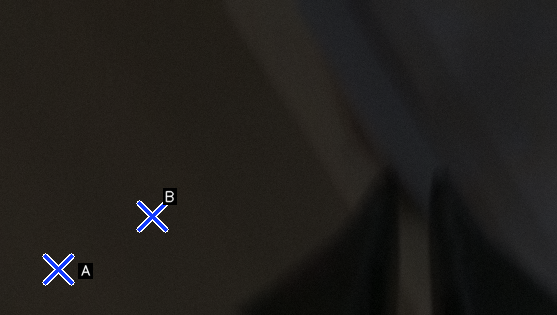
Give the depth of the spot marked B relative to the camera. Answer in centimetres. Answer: 20.6
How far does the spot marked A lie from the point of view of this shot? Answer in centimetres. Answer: 23.3
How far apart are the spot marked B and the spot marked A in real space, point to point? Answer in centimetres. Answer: 4.4
